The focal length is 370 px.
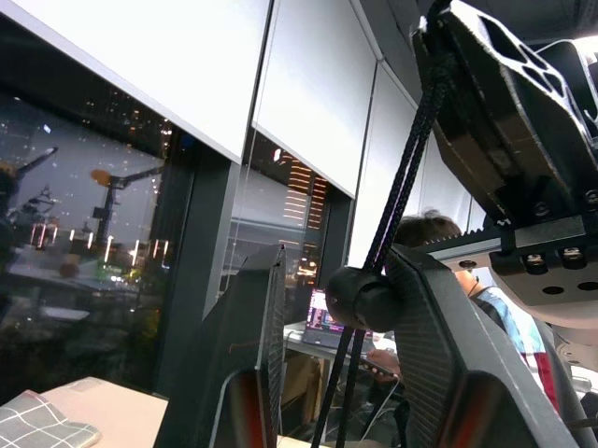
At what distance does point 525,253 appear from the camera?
0.112 m

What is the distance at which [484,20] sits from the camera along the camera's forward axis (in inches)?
3.53

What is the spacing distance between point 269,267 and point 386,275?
3.0cm

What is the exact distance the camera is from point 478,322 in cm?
6.7

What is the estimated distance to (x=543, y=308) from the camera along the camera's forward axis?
0.425ft

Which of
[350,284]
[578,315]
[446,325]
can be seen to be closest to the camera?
[446,325]

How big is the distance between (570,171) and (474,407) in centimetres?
7.8

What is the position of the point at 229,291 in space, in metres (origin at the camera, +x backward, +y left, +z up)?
(-0.075, 0.014, -0.014)

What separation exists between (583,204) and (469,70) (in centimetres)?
5.5

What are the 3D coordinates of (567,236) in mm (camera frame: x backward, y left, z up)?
(-105, -77, -4)

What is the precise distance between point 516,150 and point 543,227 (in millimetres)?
29

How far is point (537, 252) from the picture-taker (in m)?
0.110

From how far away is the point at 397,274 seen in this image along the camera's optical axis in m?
0.089

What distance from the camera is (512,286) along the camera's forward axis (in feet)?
0.407

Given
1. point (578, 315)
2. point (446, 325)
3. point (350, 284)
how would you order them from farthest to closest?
point (578, 315) → point (350, 284) → point (446, 325)

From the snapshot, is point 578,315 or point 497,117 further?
point 578,315

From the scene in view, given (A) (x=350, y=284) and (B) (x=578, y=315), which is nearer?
(A) (x=350, y=284)

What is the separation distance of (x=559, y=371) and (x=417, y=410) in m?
0.953

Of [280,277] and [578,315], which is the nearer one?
[280,277]

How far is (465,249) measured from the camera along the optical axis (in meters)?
0.123

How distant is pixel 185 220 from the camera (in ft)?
4.368

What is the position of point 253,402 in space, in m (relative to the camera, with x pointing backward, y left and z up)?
(-0.059, 0.007, -0.029)

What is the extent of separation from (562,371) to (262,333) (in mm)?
983
